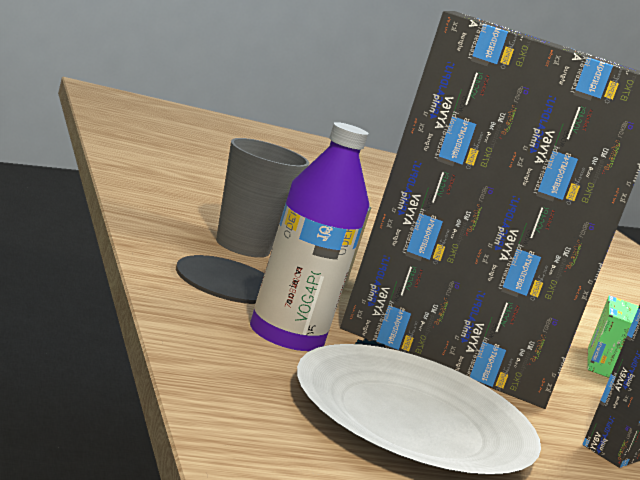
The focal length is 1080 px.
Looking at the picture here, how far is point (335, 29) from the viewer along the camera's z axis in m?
3.729

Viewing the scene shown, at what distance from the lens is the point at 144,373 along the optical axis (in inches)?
31.96

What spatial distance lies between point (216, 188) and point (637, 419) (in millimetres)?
629

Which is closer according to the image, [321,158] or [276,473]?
[276,473]

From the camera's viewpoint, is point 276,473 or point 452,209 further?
point 452,209

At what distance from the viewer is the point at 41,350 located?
214.5 cm

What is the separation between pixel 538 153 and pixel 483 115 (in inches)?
2.22

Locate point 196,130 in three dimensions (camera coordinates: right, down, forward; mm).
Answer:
(-182, -161, 1591)

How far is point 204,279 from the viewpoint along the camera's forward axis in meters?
1.000

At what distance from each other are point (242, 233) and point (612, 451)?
1.398 feet

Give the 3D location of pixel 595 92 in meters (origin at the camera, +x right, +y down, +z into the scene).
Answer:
(0.227, -0.121, 0.889)

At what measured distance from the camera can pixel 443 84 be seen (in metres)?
0.923

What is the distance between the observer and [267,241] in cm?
111.5

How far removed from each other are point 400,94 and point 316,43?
459mm

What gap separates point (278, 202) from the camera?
1.095 metres

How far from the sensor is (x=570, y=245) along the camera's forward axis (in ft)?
3.018

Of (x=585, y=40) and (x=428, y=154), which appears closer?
(x=428, y=154)
